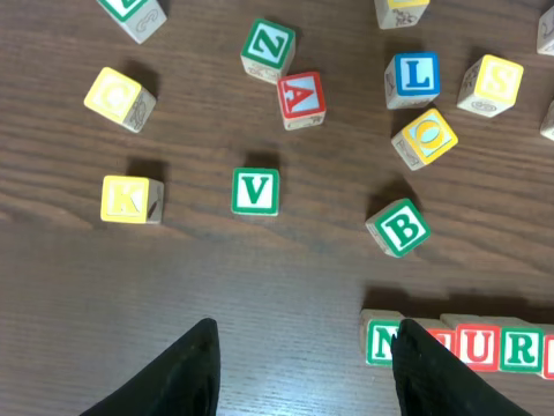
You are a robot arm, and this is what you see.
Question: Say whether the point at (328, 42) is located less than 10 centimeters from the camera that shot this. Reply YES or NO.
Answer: NO

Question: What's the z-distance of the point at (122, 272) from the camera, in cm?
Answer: 28.2 centimeters.

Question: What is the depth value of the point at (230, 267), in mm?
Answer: I'd say 280 millimeters.

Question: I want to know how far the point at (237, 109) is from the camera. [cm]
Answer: Approximately 28.5 centimeters.

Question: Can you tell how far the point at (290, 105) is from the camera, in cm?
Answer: Maybe 25.3 centimeters.

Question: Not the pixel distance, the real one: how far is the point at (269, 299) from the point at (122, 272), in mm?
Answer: Roughly 109 millimeters in a straight line.

